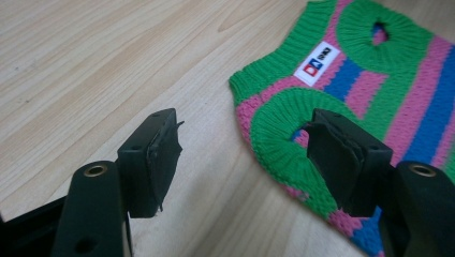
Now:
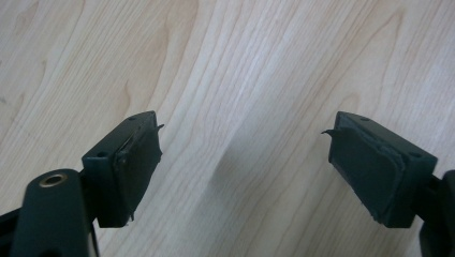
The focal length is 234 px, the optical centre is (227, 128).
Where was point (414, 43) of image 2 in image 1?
out of view
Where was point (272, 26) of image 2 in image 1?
out of view
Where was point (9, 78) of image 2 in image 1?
out of view
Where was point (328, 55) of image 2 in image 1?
out of view
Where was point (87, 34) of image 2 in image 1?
out of view
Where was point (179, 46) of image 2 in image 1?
out of view
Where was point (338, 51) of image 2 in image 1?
out of view
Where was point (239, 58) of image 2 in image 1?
out of view
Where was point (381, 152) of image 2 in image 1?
on the gripper
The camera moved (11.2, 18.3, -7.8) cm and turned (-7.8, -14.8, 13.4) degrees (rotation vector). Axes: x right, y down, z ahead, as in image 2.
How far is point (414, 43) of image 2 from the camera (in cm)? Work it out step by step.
Match in image 1: out of view, so can't triangulate
Depth by eye ≈ 11.4 cm
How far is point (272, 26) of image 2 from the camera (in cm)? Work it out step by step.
Match in image 1: out of view, so can't triangulate
Depth by eye ≈ 14.0 cm
